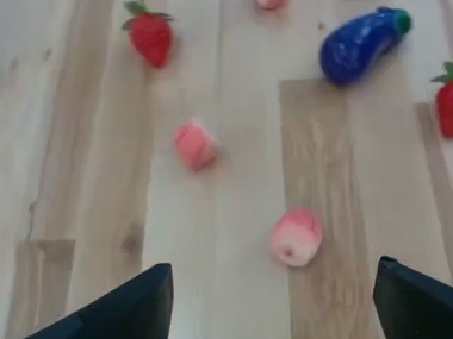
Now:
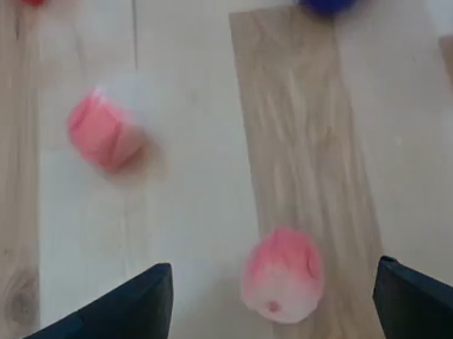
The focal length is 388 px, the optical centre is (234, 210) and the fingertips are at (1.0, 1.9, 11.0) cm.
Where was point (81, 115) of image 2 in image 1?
[182, 134]
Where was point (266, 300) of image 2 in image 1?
[284, 248]
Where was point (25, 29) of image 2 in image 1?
[150, 82]
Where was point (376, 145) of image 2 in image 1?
[366, 168]
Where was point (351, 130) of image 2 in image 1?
[350, 158]
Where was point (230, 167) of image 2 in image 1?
[271, 173]
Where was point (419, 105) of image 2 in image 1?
[397, 146]
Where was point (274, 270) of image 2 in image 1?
[291, 228]
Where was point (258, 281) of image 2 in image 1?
[280, 234]
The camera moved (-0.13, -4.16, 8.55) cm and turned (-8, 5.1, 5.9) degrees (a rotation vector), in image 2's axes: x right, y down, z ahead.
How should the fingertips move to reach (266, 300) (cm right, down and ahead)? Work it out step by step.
In image 1: (284, 248)
Lens distortion: small
Without the rotation = (284, 248) rotated by (8, -5.1, -5.9) degrees = (250, 190)
Parallax in y = 190 - 300 = -110 px
Pixels from centre = 190 - 210 = -20 px
Depth = (focal length * move down - pixels from centre * move ahead) / parallax = (388 * (-4.16) - (-20) * 8.55) / (-110) = (-1614.08 - (-171)) / (-110) = -1443.08 / (-110) = 13.1 cm
Right of the camera = (x - centre x) * depth / focal length = (266 - 234) * 13.1 / 388 = 1.1 cm
Down from the camera = (y - centre y) * depth / focal length = (300 - 210) * 13.1 / 388 = 3.0 cm
From the fingertips = (right, down, depth) - fingertips = (1.1, 3.0, 13.1) - (1.0, 1.9, 11.0) = (0.1, 1.1, 2.1) cm
Is that point where the fingertips would close? no
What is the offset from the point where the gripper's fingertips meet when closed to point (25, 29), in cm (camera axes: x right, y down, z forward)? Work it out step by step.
In image 1: (150, 82)
Lens distortion: small
Without the rotation = (150, 82) rotated by (8, -5.1, -5.9) degrees = (90, 27)
Parallax in x = 90 - 25 = 65 px
Pixels from centre = 90 - 234 = -144 px
Depth = (focal length * move right - pixels from centre * move ahead) / parallax = (388 * (-0.13) - (-144) * 8.55) / 65 = (-50.44 - (-1231.2)) / 65 = 1180.76 / 65 = 18.2 cm
Right of the camera ≈ -10.0 cm
Down from the camera ≈ -8.7 cm
From the fingertips = (right, down, depth) - fingertips = (-10.0, -8.7, 18.2) - (1.0, 1.9, 11.0) = (-11.0, -10.6, 7.2) cm
Is that point where the fingertips would close? no
